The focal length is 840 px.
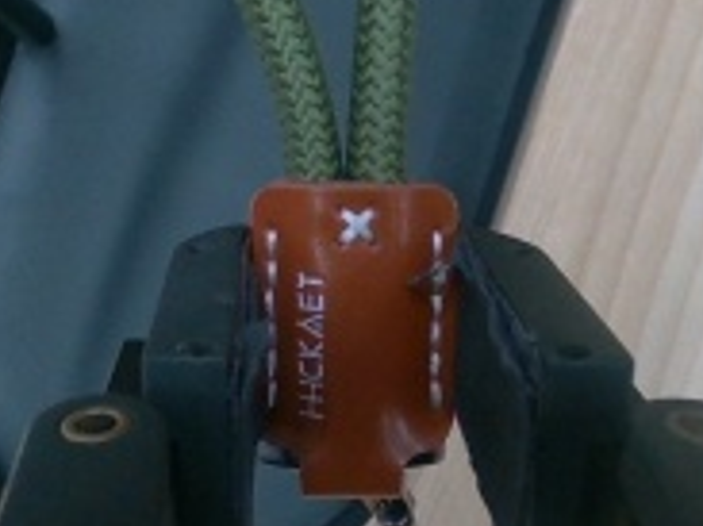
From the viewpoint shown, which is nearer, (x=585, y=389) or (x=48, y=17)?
(x=585, y=389)

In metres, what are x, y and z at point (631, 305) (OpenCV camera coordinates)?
(0.081, 0.013, 0.247)

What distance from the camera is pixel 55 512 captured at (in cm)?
6.4

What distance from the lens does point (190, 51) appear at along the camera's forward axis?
0.247m

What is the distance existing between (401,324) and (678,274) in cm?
16.9

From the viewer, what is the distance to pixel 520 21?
0.247m

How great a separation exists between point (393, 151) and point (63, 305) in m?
0.169

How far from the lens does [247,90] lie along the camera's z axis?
24.7 cm

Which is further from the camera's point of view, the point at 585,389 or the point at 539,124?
the point at 539,124

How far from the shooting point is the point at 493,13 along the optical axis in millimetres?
248

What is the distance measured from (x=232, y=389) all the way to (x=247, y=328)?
0.013m

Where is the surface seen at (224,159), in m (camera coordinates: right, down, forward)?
(-0.038, -0.030, 0.247)

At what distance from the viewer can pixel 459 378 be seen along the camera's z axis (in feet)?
0.340

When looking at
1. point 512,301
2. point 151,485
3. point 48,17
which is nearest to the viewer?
point 151,485

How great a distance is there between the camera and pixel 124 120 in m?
0.247

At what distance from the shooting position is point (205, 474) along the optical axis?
8.0cm

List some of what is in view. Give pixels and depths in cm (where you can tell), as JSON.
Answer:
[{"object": "doubled green braided cord", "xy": [389, 28]}, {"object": "brown leather tag", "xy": [351, 343], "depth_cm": 10.1}]

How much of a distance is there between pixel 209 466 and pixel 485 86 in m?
0.189
